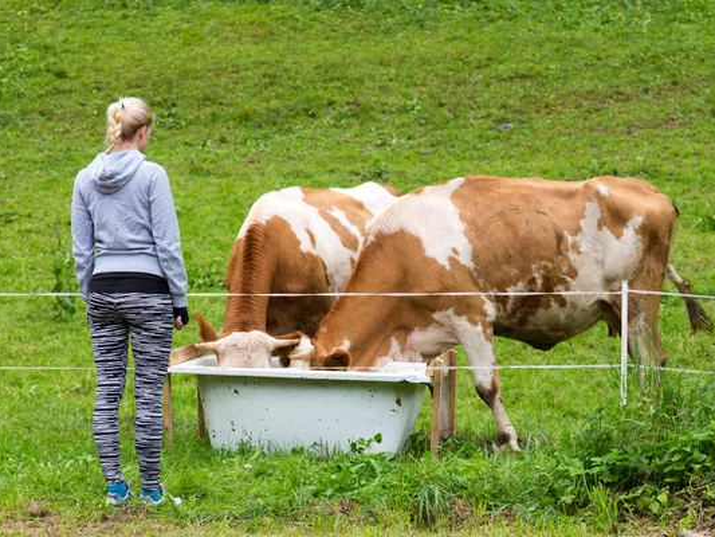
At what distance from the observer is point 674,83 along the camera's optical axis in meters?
45.1

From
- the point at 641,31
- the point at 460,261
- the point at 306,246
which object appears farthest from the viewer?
the point at 641,31

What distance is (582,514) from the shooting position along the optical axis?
474 inches

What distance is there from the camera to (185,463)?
14757 millimetres

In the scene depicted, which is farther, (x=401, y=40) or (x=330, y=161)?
(x=401, y=40)

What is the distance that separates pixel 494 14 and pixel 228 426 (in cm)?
3829

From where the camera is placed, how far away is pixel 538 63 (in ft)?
156

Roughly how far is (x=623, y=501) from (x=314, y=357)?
4.31m

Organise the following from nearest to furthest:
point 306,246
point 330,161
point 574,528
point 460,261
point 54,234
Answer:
point 574,528 → point 460,261 → point 306,246 → point 54,234 → point 330,161

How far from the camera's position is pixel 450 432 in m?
16.6

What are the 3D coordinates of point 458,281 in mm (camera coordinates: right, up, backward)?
(739, -94, -16813)

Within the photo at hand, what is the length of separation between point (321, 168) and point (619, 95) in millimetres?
8959

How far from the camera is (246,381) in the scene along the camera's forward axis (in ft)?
50.2

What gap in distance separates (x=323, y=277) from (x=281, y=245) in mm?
849

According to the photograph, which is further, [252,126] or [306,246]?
[252,126]

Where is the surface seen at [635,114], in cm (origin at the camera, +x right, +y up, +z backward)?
(518, 287, -4269)

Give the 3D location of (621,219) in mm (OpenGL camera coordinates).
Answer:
(2124, 394, -18392)

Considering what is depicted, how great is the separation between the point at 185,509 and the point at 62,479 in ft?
3.93

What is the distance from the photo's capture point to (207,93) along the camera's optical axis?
151 feet

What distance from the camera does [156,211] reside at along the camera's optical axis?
1248cm

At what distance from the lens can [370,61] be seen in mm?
48469

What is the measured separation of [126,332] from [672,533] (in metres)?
3.30
